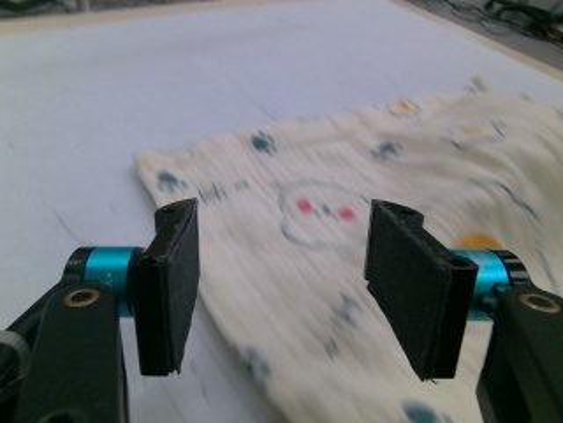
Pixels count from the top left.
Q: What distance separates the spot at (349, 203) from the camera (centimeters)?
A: Close to 21.3 cm.
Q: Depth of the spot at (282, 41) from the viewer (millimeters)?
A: 349 mm or so.
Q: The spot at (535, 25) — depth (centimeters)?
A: It's roughly 287.1 cm from the lens.
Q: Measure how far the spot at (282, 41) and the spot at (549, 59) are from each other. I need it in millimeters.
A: It's about 2790 mm.
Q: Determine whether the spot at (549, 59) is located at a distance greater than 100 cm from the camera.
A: Yes.
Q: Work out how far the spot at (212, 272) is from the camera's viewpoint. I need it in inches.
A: Close to 6.4 in.
